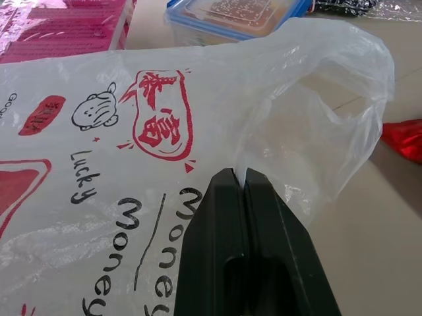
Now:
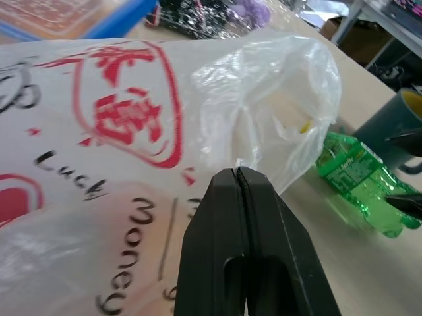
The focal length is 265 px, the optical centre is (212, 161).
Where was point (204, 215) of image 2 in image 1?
on the gripper
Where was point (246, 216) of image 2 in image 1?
on the gripper
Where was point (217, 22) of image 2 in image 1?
out of view
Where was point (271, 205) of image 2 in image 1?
on the gripper
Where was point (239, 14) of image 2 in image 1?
out of view
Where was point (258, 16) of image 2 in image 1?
out of view
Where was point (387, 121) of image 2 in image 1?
out of view
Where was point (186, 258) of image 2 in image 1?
on the gripper
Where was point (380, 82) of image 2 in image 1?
out of view
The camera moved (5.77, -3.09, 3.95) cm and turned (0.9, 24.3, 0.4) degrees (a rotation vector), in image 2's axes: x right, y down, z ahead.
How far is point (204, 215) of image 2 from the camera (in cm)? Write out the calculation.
Match in image 1: it moves with the camera, so can't triangulate
Estimated depth ≈ 6.8 cm
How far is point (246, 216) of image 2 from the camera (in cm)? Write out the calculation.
Match in image 1: it moves with the camera, so can't triangulate
Estimated depth ≈ 6.9 cm
